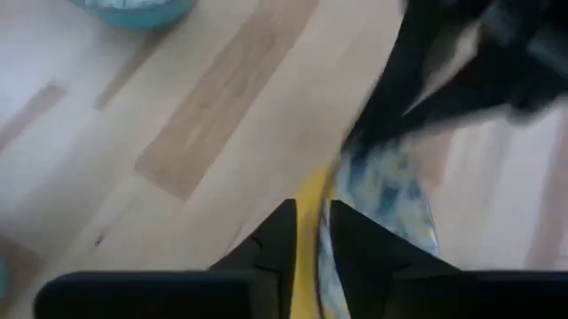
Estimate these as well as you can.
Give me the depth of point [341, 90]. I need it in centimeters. Close to 25.0 centimeters.
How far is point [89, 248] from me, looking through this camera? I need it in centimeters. The camera is 18.6 centimeters from point [89, 248].
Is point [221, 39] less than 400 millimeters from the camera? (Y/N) Y.
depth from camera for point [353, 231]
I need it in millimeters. Approximately 79 millimeters.
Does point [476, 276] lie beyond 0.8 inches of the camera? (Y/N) Y.
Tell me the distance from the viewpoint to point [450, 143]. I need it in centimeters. Looks like 25.4 centimeters.
